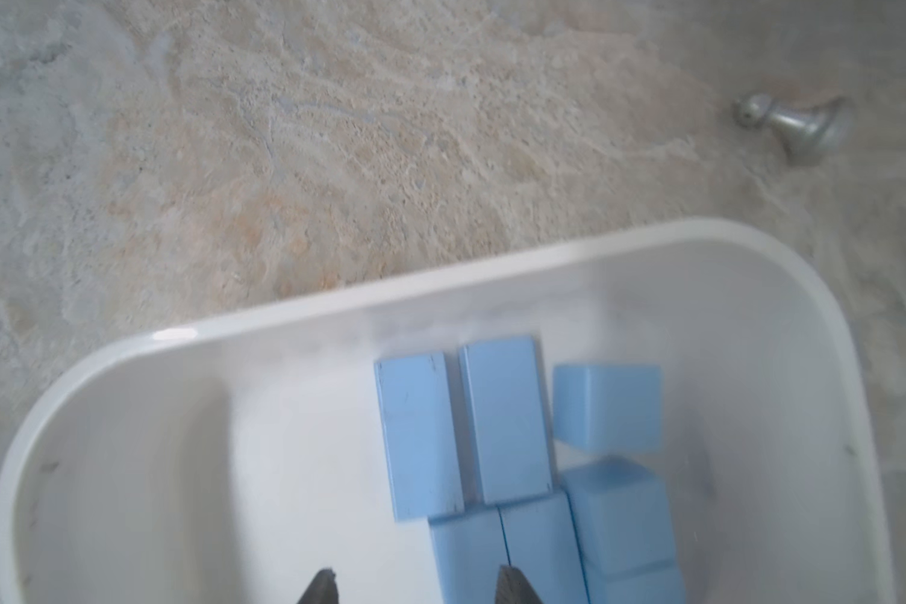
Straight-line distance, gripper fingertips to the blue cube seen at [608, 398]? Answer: 9.7 cm
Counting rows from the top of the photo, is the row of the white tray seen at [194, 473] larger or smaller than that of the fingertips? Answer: smaller
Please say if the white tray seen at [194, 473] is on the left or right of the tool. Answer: left
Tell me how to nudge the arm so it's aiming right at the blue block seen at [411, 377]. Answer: left 0.3 cm and up 1.0 cm
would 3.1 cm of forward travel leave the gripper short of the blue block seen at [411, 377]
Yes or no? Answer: yes
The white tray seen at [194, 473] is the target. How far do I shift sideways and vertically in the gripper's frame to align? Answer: left 9.5 cm and down 3.0 cm
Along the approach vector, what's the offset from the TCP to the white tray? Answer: 7.0 cm
